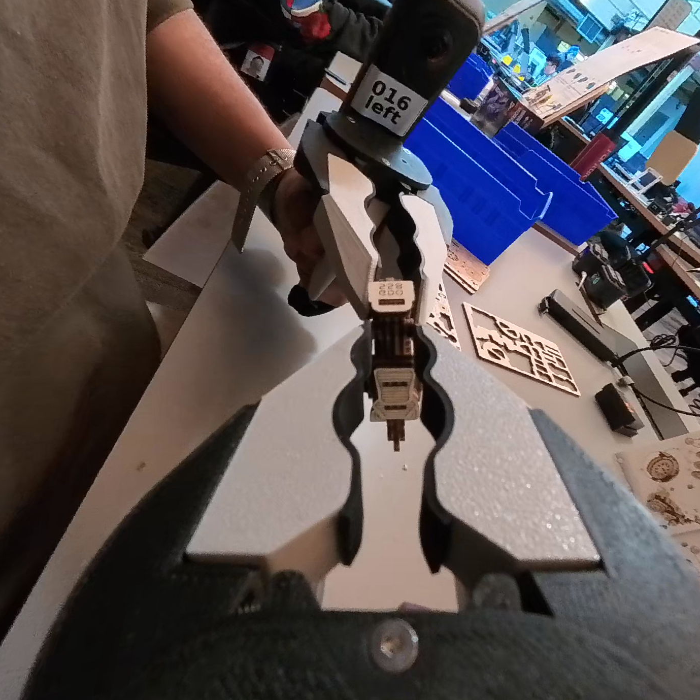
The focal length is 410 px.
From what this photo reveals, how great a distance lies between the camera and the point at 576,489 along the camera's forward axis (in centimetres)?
6.9

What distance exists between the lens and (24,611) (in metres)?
0.160

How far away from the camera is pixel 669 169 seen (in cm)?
230.3

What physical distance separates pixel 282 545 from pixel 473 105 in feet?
5.143

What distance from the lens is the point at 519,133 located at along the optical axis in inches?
38.42

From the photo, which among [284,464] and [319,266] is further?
[319,266]

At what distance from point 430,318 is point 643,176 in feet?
9.842

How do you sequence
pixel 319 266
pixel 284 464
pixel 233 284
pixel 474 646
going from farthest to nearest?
pixel 233 284 > pixel 319 266 > pixel 284 464 > pixel 474 646

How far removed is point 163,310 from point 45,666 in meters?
0.288

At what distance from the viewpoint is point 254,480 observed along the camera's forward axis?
78 millimetres

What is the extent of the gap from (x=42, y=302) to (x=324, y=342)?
182 mm

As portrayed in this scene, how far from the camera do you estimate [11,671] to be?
0.149 meters

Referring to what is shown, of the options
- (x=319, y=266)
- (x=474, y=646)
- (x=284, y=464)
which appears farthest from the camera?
(x=319, y=266)

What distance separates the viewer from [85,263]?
195 mm

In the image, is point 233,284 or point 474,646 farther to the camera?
point 233,284

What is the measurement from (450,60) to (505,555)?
24.9 cm

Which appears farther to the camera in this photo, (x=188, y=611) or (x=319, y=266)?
(x=319, y=266)

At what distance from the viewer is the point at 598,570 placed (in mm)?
57

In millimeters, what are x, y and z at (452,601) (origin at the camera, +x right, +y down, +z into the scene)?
(62, 149, 231)

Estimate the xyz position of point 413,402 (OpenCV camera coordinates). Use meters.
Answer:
(0.026, 0.021, 0.158)

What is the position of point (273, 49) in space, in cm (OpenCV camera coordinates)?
(-16.6, -69.1, 99.6)

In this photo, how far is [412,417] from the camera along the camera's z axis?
16.4 cm

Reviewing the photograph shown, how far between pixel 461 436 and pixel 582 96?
138.2 cm
